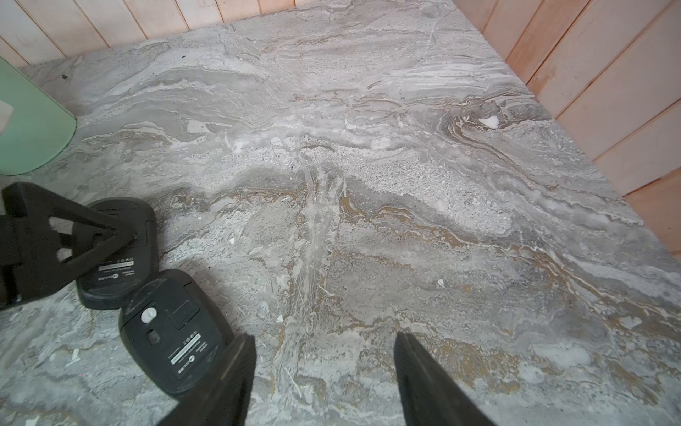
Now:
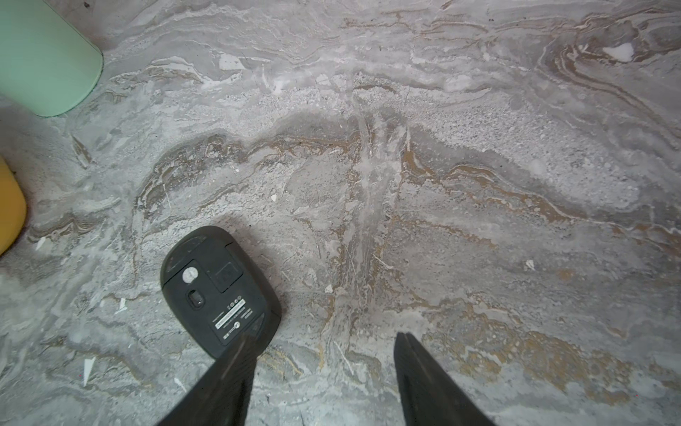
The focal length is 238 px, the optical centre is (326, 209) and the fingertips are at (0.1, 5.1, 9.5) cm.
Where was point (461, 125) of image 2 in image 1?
[384, 175]
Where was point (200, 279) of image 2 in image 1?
[158, 319]
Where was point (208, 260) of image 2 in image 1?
[167, 300]
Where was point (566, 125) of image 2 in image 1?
[459, 173]
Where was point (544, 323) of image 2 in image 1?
[454, 331]
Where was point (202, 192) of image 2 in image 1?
[165, 239]
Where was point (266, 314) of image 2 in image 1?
[220, 346]
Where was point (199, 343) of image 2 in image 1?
[155, 382]
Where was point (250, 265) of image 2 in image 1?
[208, 302]
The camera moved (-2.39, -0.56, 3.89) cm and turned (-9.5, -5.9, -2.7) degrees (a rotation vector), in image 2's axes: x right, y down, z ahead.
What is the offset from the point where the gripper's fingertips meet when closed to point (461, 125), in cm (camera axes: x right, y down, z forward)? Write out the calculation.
In image 1: (384, 175)
Lens distortion: small
Without the rotation = (384, 175) rotated by (9.5, 5.9, 2.7) degrees = (416, 135)
Shift in x = 416 - 461 = -45 px
Pixels from centre = 416 - 326 = 90 px
Depth = (focal length · move right - pixels from centre · move ahead) / shift = (238 · (-2.39) - 90 · 3.89) / (-45) = (-568.82 - 350.1) / (-45) = -918.92 / (-45) = 20.4 cm
Right of the camera ≈ 11.6 cm
Down from the camera ≈ -6.8 cm
Offset = (right, down, depth) - fingertips = (11.6, -6.8, 20.4) - (0.1, 5.1, 9.5) = (11.5, -11.9, 10.9) cm
Is that point where the fingertips would close? no
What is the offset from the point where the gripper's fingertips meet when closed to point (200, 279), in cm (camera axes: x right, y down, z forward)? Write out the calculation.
In image 1: (158, 319)
Lens distortion: small, but non-square pixels can throw off triangulation
Estimated depth ≈ 16.9 cm
Right of the camera ≈ -8.9 cm
Down from the camera ≈ 4.6 cm
Offset = (right, down, depth) - fingertips = (-8.9, 4.6, 16.9) - (0.1, 5.1, 9.5) = (-9.0, -0.5, 7.4) cm
Is that point where the fingertips would close? no
